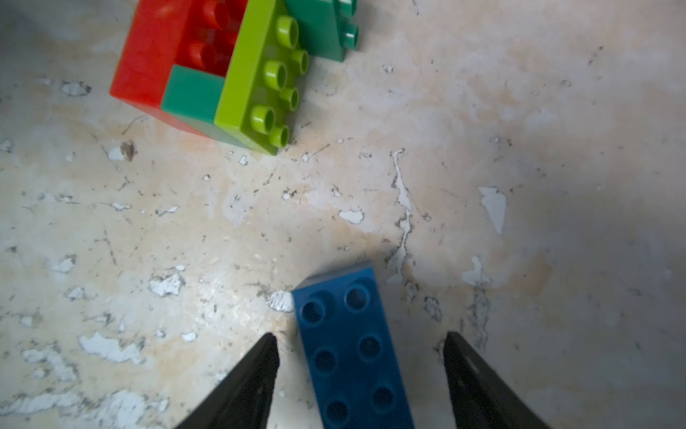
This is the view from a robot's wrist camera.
Q1. For this image, determine the depth of pixel column 373, row 247. Reply in plain English.
A1. Looks like 107 mm.

Q2. Need to know the nearer one: pixel column 607, row 72 or pixel column 258, row 119. Reply in plain English.
A2. Pixel column 258, row 119 is closer.

Q3. I want to know how far pixel column 373, row 247 is from pixel column 258, row 119. Reply in plain English.
A3. 66 mm or so.

Q4. How far off is pixel column 149, row 39 from whoever took this picture? Reply in plain English.
A4. Roughly 84 mm.

Q5. Estimate the camera's range to pixel column 448, row 261. Reply in plain English.
A5. I'd say 105 mm.

Q6. Quick one: depth of pixel column 634, row 412? Reply in plain English.
A6. Roughly 99 mm.

